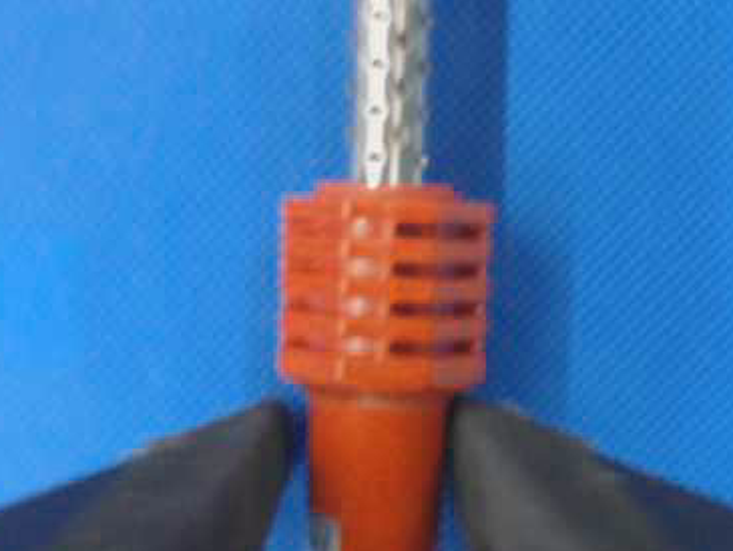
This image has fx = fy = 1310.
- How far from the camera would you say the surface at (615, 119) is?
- Maybe 0.151 meters.
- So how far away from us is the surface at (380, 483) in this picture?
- The depth is 0.148 meters.
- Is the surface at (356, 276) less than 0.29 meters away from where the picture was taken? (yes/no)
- yes
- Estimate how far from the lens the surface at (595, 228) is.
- 0.151 meters from the camera.
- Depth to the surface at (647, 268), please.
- Looks like 0.151 meters.
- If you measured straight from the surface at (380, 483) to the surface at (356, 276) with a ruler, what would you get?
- It's about 0.024 meters.
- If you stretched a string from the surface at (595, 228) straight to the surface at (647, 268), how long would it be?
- Approximately 0.008 meters.
